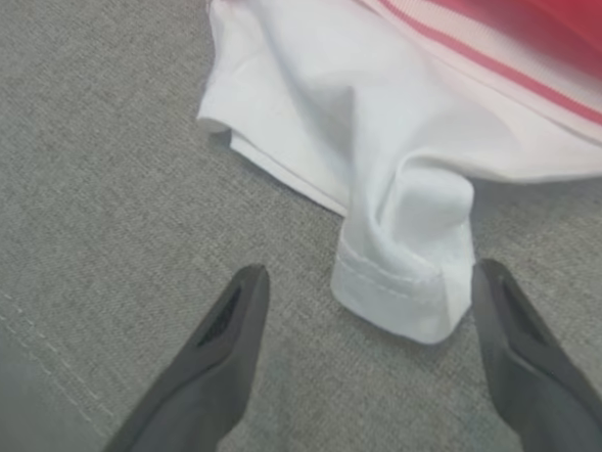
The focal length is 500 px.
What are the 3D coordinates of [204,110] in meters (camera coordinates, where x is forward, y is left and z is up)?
(0.147, 0.027, 0.033)

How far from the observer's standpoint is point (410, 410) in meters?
0.117

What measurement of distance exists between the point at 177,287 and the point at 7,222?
0.063 m

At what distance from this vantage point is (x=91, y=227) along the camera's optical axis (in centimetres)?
15.6

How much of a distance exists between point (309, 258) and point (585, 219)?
0.236 feet

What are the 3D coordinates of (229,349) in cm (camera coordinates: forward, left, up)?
(8.4, 1.1, -1.9)

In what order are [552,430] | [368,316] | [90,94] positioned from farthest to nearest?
1. [90,94]
2. [368,316]
3. [552,430]

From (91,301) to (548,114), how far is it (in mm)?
132

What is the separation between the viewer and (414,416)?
0.382 feet

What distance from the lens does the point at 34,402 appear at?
14.4cm

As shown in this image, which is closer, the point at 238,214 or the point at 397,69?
the point at 397,69

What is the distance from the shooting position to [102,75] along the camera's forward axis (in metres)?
0.175

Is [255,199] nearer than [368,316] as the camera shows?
No

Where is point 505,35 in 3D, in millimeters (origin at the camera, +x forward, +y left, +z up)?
(132, -56, 53)

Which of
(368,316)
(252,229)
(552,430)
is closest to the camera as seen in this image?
(552,430)

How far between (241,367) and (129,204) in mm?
86

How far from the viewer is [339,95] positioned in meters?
0.124

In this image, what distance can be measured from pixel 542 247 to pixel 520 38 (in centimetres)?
5.7

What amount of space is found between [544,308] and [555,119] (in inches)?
1.84

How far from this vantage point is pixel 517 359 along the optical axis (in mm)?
76

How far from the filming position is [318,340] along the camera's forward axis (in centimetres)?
12.8

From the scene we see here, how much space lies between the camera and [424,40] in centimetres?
13.5
